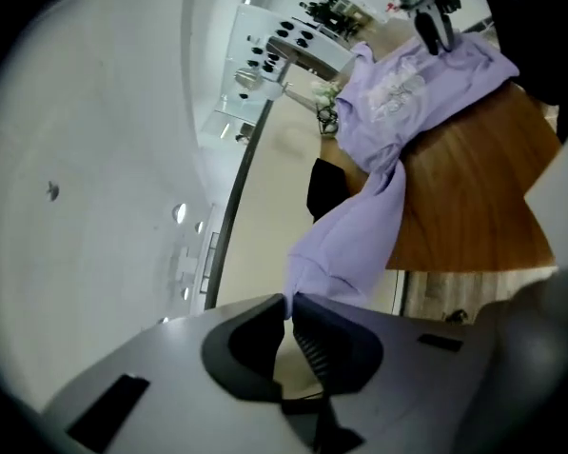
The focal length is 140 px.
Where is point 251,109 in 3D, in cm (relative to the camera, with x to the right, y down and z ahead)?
(-90.4, -324.8, 327.6)

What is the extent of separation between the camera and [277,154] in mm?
474

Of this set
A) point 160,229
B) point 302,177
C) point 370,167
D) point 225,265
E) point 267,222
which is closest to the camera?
point 370,167

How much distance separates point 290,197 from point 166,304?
5.573 m

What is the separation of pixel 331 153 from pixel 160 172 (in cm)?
410.1

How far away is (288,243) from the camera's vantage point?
0.440 m

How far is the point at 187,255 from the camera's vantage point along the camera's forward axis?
4759 millimetres

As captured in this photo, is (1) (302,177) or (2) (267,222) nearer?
(2) (267,222)

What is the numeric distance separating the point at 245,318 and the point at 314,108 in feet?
2.016

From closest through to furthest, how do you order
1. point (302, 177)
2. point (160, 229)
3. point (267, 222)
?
point (267, 222)
point (302, 177)
point (160, 229)

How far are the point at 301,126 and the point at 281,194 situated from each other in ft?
1.150

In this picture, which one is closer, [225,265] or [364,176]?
[364,176]

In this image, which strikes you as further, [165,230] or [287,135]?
[165,230]

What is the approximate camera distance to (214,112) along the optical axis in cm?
299.4

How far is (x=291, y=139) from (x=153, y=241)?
430.3 cm

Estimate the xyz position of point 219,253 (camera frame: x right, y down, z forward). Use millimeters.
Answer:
(-181, 75, 381)

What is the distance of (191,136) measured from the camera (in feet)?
7.054

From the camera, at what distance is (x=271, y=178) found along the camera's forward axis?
452mm

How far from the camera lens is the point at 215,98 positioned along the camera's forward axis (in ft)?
9.461

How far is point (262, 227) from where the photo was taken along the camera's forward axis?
16.44 inches

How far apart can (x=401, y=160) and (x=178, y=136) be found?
3224 millimetres

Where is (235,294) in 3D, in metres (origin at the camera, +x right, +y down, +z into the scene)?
(-0.133, 0.186, 0.364)

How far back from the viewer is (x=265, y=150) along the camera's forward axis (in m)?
0.460
